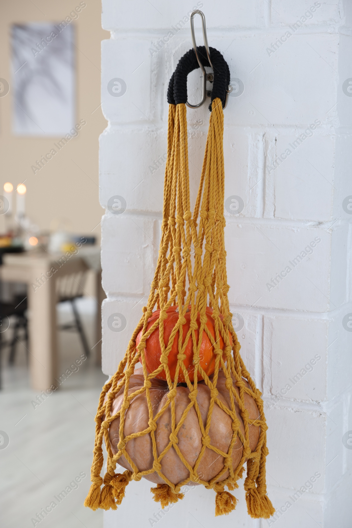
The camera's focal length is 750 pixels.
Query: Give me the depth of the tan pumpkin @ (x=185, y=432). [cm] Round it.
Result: About 96cm
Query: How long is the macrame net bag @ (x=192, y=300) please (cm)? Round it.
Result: About 62cm
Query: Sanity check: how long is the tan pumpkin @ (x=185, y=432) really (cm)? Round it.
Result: About 20cm
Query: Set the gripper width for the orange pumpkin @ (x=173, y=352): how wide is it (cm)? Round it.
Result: About 13cm
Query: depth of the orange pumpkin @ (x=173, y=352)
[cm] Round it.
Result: About 99cm
